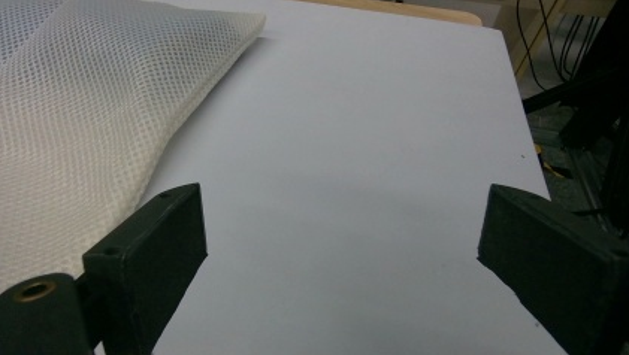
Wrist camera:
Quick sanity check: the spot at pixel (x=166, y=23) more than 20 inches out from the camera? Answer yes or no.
no
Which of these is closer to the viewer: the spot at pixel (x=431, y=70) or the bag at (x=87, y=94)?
bag at (x=87, y=94)
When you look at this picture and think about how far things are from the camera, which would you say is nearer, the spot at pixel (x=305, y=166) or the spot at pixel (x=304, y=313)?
spot at pixel (x=304, y=313)
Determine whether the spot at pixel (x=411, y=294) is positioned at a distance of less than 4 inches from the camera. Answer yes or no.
no
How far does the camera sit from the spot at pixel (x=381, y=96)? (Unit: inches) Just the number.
9.9
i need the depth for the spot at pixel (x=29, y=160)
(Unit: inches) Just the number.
7.5
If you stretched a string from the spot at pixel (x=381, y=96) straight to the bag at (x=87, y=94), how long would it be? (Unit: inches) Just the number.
8.2
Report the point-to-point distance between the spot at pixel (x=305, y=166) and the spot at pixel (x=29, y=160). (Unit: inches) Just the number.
6.4
